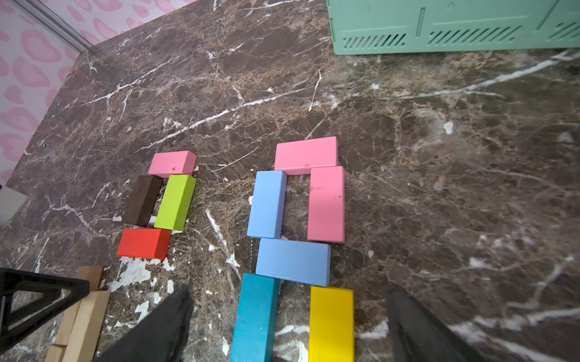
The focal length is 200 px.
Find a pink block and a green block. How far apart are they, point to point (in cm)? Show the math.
Pink block: at (327, 177), depth ≈ 17.9 cm
Green block: at (176, 201), depth ≈ 23.4 cm
Difference across the image ≈ 16.5 cm
Depth difference = 23.4 - 17.9 = 5.5 cm
Distance = sqrt(difference across the image^2 + depth difference^2) = sqrt(16.5^2 + 5.5^2) = 17.4 cm
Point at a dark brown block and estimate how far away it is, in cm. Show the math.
Position in the image: (147, 185)
Edge pixels: (131, 196), (154, 204)
Apparent size = sqrt((154 - 131)^2 + (204 - 196)^2) = 24 px
Physical size ≈ 3.3 cm
Depth = focal length * physical size / apparent size = 200 * 3.3 / 24 = 27.5 cm
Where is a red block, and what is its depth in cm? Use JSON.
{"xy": [143, 243], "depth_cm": 22.8}
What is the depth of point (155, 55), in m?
0.408
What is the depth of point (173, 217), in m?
0.228
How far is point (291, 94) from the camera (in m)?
0.246
